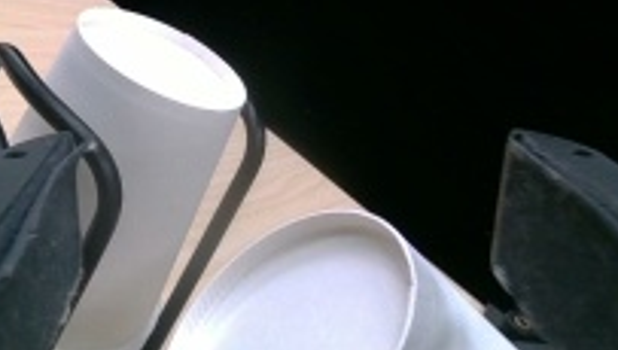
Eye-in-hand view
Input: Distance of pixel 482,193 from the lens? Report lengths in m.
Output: Approximately 1.146 meters.
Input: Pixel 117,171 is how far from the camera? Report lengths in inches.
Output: The camera is 6.4 inches from pixel 117,171.
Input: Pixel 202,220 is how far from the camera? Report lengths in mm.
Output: I'd say 407 millimeters.
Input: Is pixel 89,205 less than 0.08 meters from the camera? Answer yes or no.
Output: No.
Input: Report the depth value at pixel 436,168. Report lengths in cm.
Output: I'd estimate 117.1 centimeters.
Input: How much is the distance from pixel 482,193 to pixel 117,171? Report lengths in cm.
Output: Somewhere around 103.8 centimeters.
